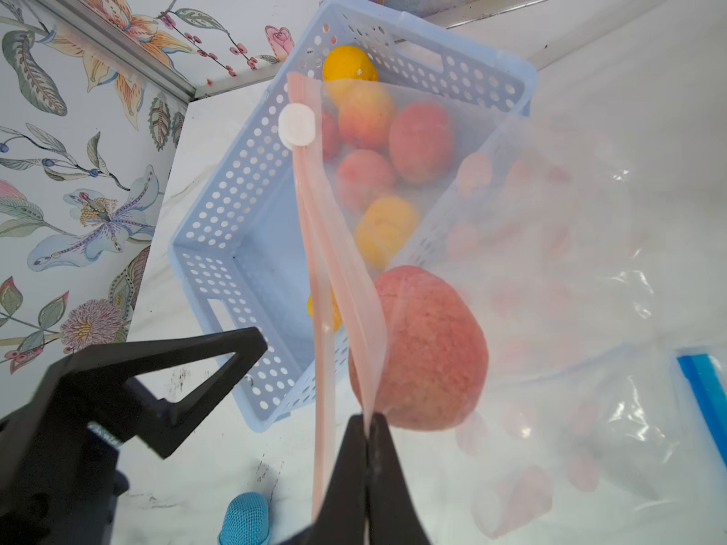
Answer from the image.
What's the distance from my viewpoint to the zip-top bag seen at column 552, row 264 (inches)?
9.8
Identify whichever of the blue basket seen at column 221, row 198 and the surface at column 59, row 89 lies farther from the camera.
surface at column 59, row 89
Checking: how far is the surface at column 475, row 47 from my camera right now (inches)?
8.9
